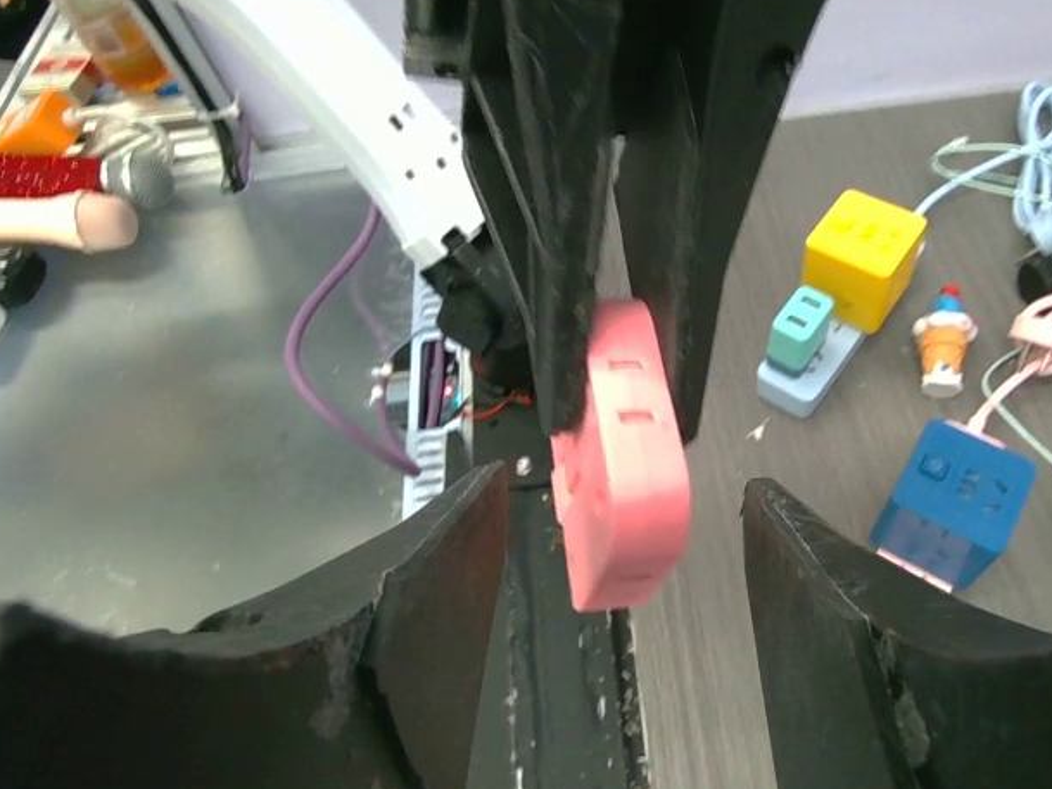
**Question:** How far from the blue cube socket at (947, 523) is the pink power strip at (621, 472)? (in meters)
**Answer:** 0.279

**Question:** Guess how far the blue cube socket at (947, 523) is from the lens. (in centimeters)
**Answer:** 37.2

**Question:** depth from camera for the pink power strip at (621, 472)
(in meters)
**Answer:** 0.146

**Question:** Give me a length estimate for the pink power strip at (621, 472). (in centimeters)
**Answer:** 6.7

